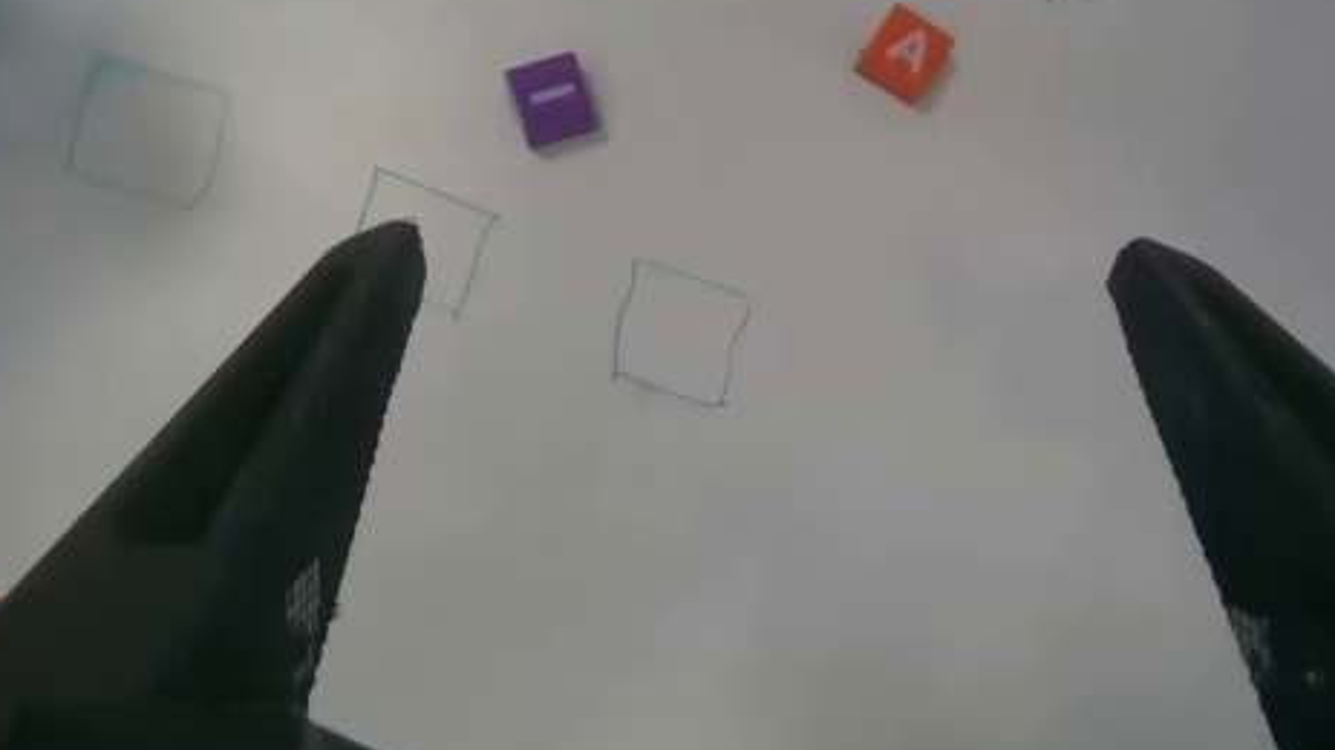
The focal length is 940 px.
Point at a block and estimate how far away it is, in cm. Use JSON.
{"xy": [903, 62], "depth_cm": 38.6}
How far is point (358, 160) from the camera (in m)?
0.379
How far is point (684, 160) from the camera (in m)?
0.389
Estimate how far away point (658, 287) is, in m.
0.381
